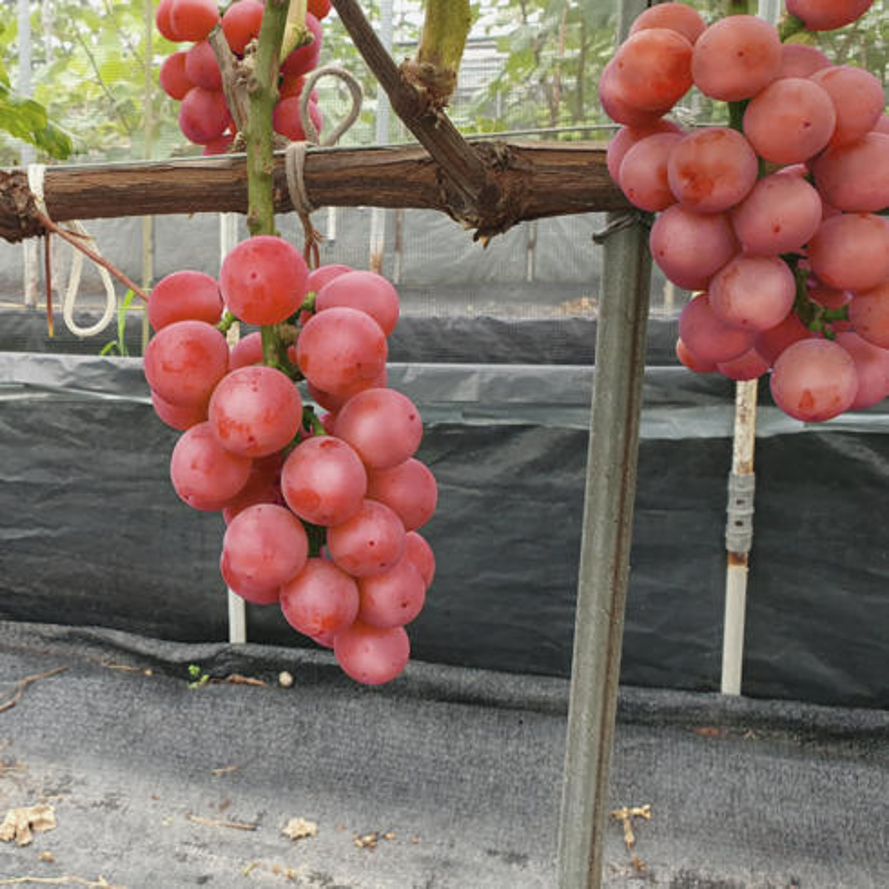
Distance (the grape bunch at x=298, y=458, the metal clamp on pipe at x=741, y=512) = 0.97 metres.
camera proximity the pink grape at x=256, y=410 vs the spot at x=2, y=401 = The pink grape at x=256, y=410.
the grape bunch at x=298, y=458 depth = 0.45 metres.
